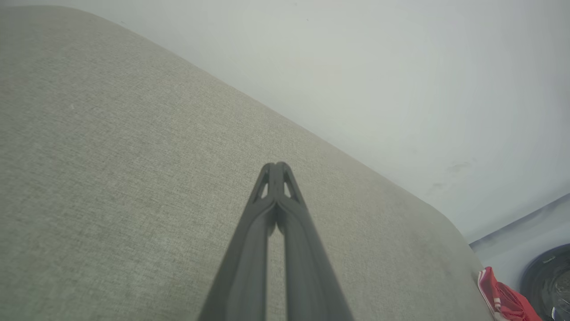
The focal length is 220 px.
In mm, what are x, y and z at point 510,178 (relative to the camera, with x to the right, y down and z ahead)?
(877, 102, 806)

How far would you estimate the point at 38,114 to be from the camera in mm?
183

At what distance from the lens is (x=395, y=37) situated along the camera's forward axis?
1.770ft

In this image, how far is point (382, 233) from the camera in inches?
13.55

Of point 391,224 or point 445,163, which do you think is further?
point 445,163

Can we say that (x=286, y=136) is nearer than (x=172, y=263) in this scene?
No

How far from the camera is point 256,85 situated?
622mm

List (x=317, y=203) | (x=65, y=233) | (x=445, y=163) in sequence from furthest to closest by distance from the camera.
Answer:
1. (x=445, y=163)
2. (x=317, y=203)
3. (x=65, y=233)

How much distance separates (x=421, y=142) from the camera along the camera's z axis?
2.374ft

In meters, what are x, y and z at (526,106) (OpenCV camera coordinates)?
(0.753, -0.141, 0.637)

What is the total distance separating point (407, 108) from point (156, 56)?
656 mm

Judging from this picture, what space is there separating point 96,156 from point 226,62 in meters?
0.471

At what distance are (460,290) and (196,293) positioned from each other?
1.480 ft

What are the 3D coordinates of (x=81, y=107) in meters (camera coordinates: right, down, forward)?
(-0.201, -0.045, 0.211)

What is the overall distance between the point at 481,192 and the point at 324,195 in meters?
0.911

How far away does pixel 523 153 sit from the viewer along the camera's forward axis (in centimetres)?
73.6

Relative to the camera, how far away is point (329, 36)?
1.780ft

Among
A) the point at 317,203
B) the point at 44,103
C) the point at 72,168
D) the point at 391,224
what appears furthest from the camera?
the point at 391,224

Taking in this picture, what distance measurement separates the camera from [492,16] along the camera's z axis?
508 millimetres

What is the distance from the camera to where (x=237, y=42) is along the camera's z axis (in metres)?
0.556

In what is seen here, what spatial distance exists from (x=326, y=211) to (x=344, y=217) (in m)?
0.034

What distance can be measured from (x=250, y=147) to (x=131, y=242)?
0.606ft

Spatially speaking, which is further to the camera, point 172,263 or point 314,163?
point 314,163
